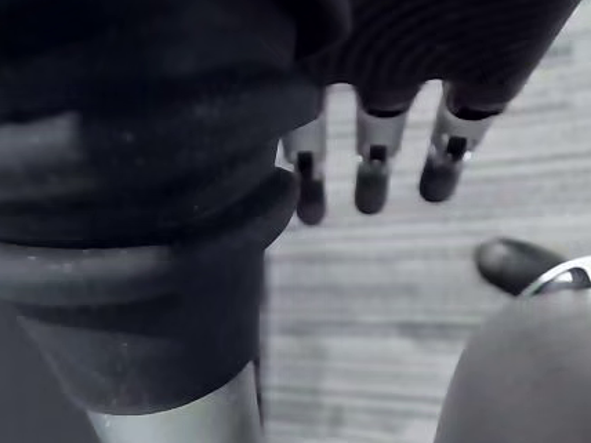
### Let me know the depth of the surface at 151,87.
Close to 4.8 centimeters.

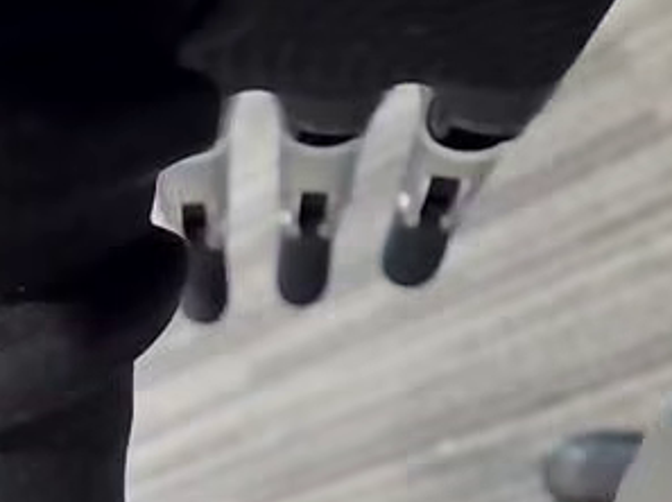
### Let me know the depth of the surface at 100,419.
Close to 6.0 centimeters.

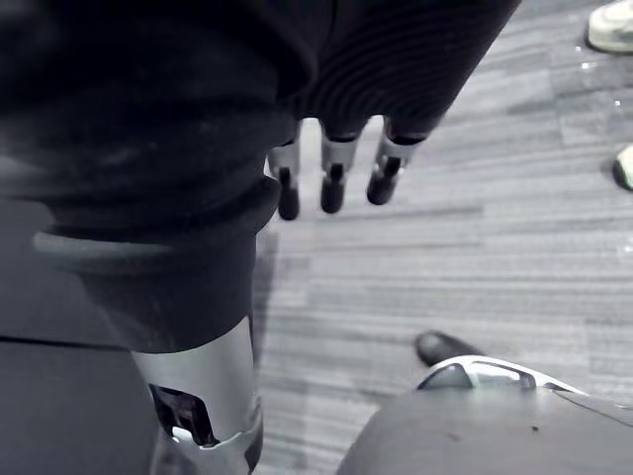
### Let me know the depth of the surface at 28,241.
Close to 27.2 centimeters.

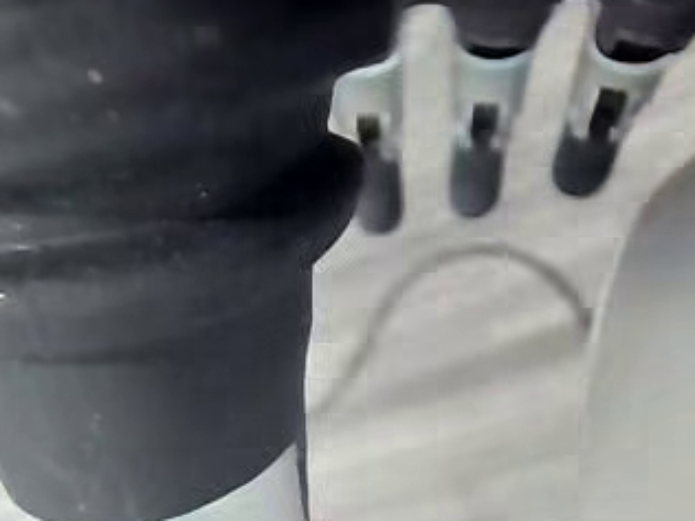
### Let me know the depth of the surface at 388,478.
Close to 65.5 centimeters.

